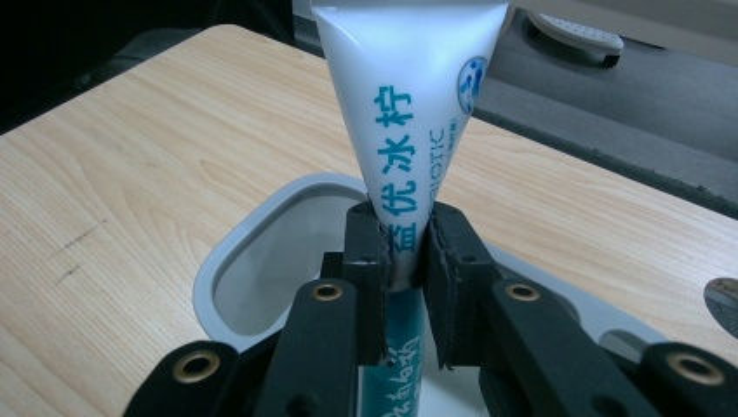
Q: What's the extra depth of the point at (167,96) beyond the toothpaste tube at (413,112)? A rough figure will do.
A: about 11 inches
Q: What's the extra depth of the point at (63,21) beyond the point at (91,148)? A rough figure will do.
A: about 33 inches
Q: What's the extra depth of the point at (709,117) beyond the holder at (253,252)? A rough figure will do.
A: about 48 inches
Q: What's the extra depth of the point at (37,79) beyond the point at (202,294)? A rough figure will do.
A: about 41 inches
Q: Estimate the camera's range to the point at (693,158). A rough figure will do.
A: about 48 inches
